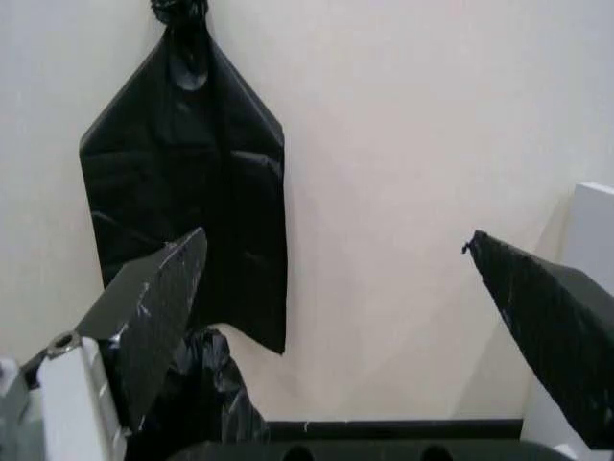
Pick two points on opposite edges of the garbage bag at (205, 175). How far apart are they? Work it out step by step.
Physical span ≈ 27.2 cm
Endpoints: (85, 178), (283, 174)
Span in pixels = √((283 − 85)² + (178 − 174)²) = 198 px
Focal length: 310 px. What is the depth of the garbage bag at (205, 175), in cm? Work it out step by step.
Depth = focal length × physical span / span in pixels = 310 × 27.2 / 198 = 42.6 cm
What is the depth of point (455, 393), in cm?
57.3
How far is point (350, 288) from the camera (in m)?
0.53
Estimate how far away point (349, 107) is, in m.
0.47
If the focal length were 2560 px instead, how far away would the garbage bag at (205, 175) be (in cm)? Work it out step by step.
Depth = focal length × physical span / span in pixels = 2560 × 27.2 / 198 = 351.7 cm
